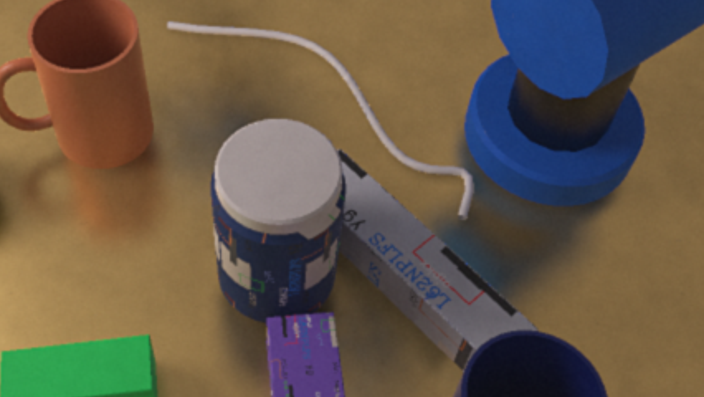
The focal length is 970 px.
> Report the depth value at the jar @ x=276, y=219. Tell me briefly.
567 mm, roughly.
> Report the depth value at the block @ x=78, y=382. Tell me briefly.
599 mm, roughly.
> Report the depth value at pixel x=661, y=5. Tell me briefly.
606 mm, roughly.
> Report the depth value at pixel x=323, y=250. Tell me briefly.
610 mm, roughly.
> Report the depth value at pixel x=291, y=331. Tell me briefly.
631 mm, roughly.
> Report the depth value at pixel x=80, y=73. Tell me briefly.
642 mm, roughly.
